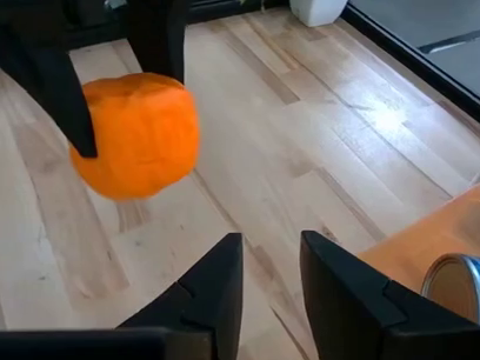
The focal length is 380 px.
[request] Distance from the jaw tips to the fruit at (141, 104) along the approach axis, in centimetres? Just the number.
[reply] 9.0
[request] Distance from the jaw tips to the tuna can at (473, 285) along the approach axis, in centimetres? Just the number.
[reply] 10.5
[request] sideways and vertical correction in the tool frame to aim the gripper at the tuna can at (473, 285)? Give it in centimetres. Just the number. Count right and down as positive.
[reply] [13.3, 8.5]
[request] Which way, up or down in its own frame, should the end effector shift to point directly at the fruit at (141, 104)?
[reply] up
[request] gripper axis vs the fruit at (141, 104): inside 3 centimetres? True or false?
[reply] False
